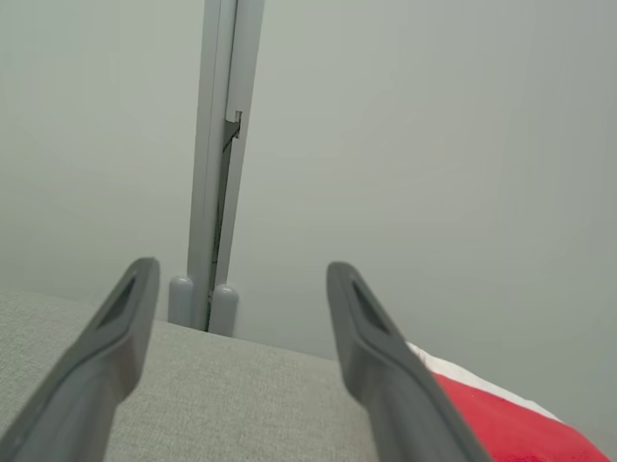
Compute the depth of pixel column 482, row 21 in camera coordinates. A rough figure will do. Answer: 471 millimeters
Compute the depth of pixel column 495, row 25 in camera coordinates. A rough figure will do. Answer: 472 millimeters
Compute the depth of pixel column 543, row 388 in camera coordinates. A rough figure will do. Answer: 658 millimeters
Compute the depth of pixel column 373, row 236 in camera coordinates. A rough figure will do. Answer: 576 millimeters
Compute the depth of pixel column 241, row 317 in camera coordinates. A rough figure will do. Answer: 645 millimeters
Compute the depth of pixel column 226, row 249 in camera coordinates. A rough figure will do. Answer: 597 millimeters
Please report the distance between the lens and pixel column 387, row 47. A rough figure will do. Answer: 484 millimeters
